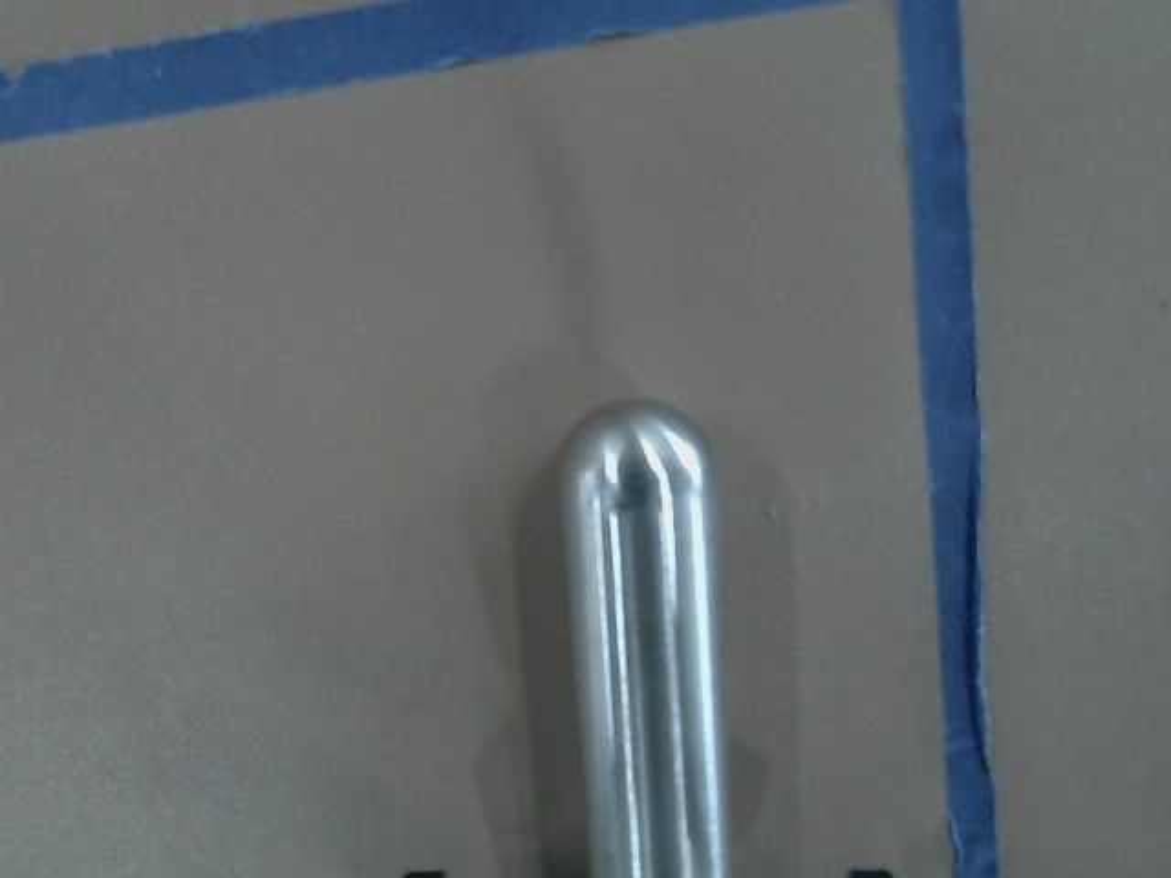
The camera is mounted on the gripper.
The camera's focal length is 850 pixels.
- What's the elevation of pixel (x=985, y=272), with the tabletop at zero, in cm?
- 0.0 cm.
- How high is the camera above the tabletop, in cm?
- 13.7 cm.
